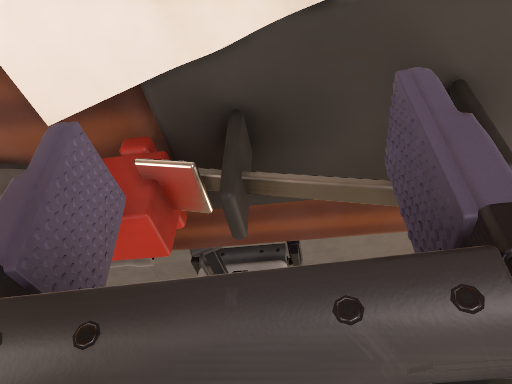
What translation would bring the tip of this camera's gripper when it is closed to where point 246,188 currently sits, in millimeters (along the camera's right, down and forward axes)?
(1, 14, 46)

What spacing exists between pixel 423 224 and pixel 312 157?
11.6 centimetres

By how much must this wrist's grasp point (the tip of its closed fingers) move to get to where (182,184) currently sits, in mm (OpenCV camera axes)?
(-28, 13, 47)

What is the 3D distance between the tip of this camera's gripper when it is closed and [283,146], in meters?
0.083

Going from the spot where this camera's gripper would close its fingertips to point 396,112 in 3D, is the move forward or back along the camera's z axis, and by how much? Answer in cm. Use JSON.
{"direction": "back", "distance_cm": 1.7}

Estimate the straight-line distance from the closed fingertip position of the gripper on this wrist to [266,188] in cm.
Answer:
4.6

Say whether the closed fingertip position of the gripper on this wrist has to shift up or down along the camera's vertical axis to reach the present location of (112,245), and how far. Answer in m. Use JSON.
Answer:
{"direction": "down", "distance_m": 0.034}

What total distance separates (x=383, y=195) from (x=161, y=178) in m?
0.096

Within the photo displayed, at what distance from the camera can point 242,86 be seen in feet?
0.609

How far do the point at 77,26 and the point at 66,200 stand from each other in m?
0.095

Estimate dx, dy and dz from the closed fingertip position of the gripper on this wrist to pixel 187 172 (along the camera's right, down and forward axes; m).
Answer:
(-0.025, 0.008, 0.040)

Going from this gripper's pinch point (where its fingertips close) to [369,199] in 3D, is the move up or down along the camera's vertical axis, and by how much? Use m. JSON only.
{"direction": "down", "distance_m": 0.019}

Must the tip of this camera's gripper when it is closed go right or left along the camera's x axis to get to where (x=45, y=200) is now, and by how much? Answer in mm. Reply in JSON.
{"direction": "left", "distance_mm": 49}

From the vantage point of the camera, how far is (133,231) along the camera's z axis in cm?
17.3

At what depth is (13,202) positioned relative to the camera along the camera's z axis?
0.328ft

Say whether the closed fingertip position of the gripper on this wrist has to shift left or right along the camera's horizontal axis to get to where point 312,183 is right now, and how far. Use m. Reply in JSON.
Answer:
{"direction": "right", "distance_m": 0.028}

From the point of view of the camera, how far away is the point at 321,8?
0.159 metres

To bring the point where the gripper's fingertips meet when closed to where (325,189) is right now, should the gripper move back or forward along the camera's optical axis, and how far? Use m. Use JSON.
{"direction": "forward", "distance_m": 0.033}

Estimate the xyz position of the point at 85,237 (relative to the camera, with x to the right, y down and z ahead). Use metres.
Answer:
(-0.050, 0.013, 0.117)

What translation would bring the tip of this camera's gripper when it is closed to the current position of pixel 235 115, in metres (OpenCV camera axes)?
(-0.005, -0.020, 0.058)
